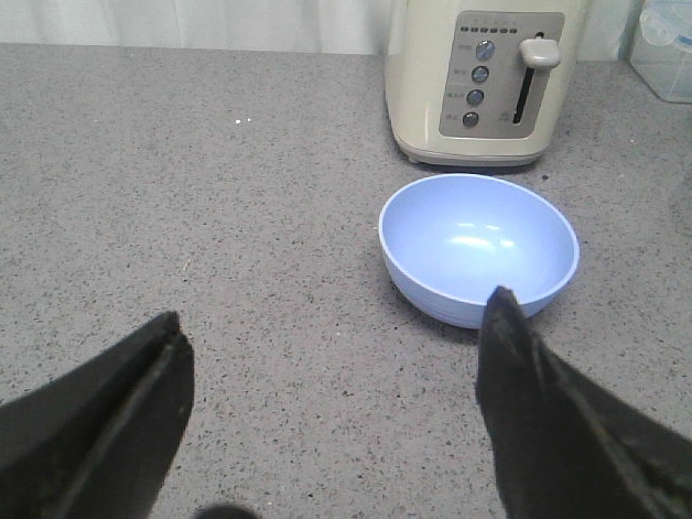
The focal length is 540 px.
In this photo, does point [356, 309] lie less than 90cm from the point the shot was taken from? Yes.
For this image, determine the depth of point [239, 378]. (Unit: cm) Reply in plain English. I'd estimate 35.1cm.
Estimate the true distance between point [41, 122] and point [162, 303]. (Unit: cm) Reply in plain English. I'd say 31.0cm.
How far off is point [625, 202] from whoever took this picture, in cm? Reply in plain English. Maybe 48.8cm.
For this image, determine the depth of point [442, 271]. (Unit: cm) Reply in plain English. Point [442, 271] sits about 41.1cm away.
